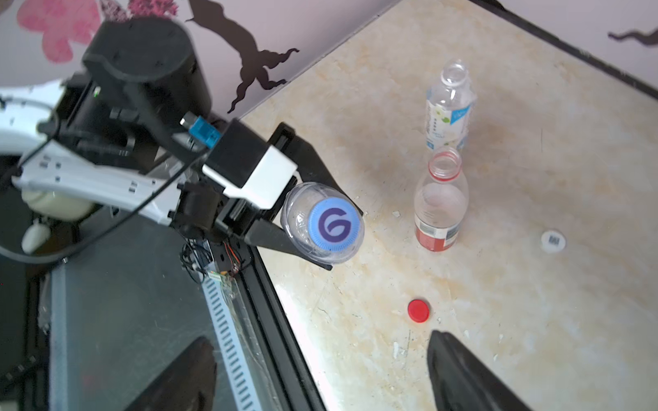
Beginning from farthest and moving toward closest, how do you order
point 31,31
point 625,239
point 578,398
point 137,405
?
point 31,31
point 625,239
point 578,398
point 137,405

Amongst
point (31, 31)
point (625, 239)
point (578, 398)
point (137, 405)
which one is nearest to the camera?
point (137, 405)

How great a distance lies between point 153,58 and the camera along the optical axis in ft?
0.580

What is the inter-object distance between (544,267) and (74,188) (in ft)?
2.184

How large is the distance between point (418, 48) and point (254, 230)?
0.611 meters

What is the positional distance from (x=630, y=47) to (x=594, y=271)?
0.386 meters

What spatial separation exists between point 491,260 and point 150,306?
0.650 meters

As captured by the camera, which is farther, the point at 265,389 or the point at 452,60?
the point at 452,60

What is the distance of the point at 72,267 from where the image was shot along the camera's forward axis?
67.8 cm

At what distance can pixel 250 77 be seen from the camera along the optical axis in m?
0.721

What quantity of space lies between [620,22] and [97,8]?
92.5cm

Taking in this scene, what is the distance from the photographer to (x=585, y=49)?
54.1cm

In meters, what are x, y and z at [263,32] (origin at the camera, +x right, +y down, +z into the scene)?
(-0.160, -0.396, 0.655)

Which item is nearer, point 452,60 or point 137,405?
point 137,405

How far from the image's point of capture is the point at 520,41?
0.568 meters

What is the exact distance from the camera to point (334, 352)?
45.3 centimetres

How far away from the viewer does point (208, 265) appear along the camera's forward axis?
1.872 ft

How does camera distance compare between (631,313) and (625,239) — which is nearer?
(631,313)

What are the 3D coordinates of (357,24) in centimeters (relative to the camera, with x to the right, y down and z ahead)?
(8.1, -48.5, 77.2)

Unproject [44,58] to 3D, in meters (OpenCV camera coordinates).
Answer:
(-0.524, -0.252, 0.482)

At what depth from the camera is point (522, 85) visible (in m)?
0.532

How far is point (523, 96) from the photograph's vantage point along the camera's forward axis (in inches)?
20.63

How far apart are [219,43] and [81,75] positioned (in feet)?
1.427
